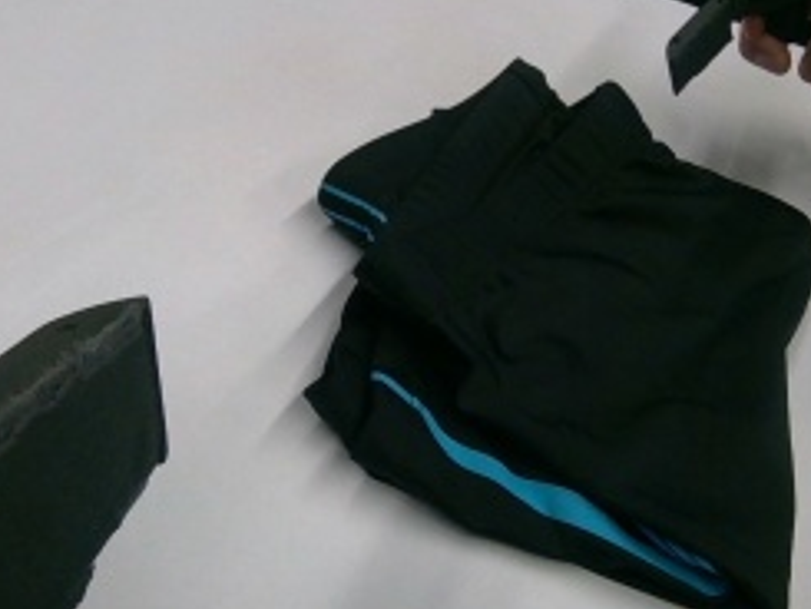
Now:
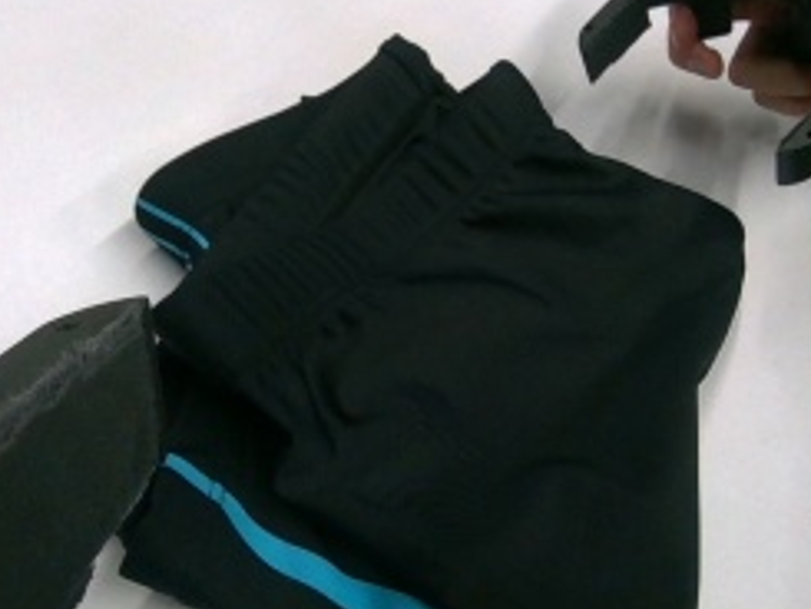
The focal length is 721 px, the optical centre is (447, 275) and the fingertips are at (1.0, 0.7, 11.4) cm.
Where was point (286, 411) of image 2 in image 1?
[468, 344]
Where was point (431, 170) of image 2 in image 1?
[554, 169]
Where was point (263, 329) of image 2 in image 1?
[444, 281]
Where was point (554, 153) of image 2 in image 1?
[653, 160]
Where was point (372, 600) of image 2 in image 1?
[537, 492]
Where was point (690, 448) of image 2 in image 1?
[780, 398]
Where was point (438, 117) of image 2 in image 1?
[556, 127]
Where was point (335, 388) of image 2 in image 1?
[496, 334]
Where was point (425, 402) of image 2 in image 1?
[564, 350]
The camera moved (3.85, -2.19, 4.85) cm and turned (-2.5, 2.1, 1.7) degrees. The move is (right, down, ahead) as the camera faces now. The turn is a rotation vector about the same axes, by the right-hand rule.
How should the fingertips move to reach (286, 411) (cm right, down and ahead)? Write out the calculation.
In image 1: (468, 344)
Lens distortion: small
Without the rotation = (468, 344) rotated by (2.5, -2.1, -1.7) degrees = (443, 312)
Shift in x = 443 - 286 = 157 px
Pixels from centre = 443 - 447 = -4 px
Depth = (focal length * move right - pixels from centre * move ahead) / shift = (721 * 3.85 - (-4) * 4.85) / 157 = (2775.85 - (-19.4)) / 157 = 2795.25 / 157 = 17.8 cm
Right of the camera = (x - centre x) * depth / focal length = (286 - 447) * 17.8 / 721 = -4.0 cm
Down from the camera = (y - centre y) * depth / focal length = (411 - 275) * 17.8 / 721 = 3.4 cm
Offset = (right, down, depth) - fingertips = (-4.0, 3.4, 17.8) - (1.0, 0.7, 11.4) = (-5.0, 2.7, 6.4) cm
Between the fingers? no
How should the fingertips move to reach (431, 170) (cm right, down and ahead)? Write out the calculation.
In image 1: (554, 169)
Lens distortion: small
Without the rotation = (554, 169) rotated by (2.5, -2.1, -1.7) degrees = (524, 134)
Shift in x = 524 - 431 = 93 px
Pixels from centre = 524 - 447 = 77 px
Depth = (focal length * move right - pixels from centre * move ahead) / shift = (721 * 3.85 - 77 * 4.85) / 93 = (2775.85 - 373.45) / 93 = 2402.4 / 93 = 25.8 cm
Right of the camera = (x - centre x) * depth / focal length = (431 - 447) * 25.8 / 721 = -0.6 cm
Down from the camera = (y - centre y) * depth / focal length = (170 - 275) * 25.8 / 721 = -3.8 cm
Offset = (right, down, depth) - fingertips = (-0.6, -3.8, 25.8) - (1.0, 0.7, 11.4) = (-1.6, -4.5, 14.4) cm
Between the fingers? no
